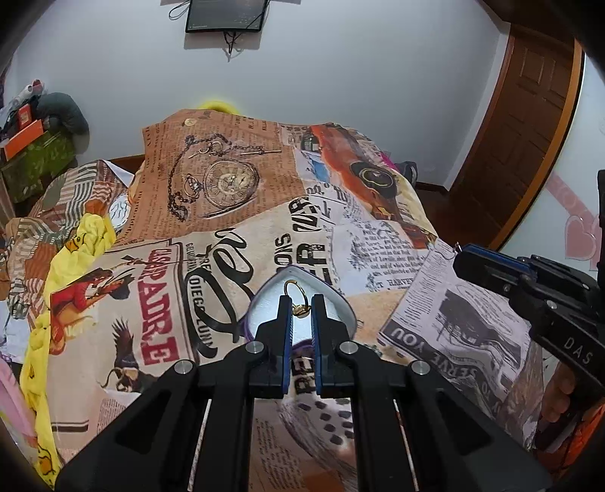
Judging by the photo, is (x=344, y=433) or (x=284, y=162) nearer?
(x=344, y=433)

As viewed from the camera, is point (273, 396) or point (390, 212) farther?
point (390, 212)

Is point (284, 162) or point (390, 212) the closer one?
point (284, 162)

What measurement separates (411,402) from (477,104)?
2367mm

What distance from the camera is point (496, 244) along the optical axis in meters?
0.94

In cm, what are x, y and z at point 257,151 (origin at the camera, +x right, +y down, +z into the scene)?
(-11.2, -22.9, 53.9)

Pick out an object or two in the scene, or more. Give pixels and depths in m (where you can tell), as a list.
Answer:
- grey heart-shaped box (342, 302): 0.223 m
- gold hoop earring (293, 293)

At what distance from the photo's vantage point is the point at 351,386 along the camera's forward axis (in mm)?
66

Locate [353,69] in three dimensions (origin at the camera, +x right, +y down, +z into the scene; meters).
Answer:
(0.305, -1.058, 1.094)

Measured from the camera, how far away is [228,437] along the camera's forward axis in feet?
0.13

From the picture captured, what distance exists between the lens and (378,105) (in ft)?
4.30

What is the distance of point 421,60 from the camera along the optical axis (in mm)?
1060

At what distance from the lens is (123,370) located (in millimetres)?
145

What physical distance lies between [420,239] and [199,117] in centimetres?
60.9

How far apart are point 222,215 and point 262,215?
0.11 meters

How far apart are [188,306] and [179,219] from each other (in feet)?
0.91

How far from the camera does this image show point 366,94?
123.4 centimetres

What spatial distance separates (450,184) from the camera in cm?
188.9
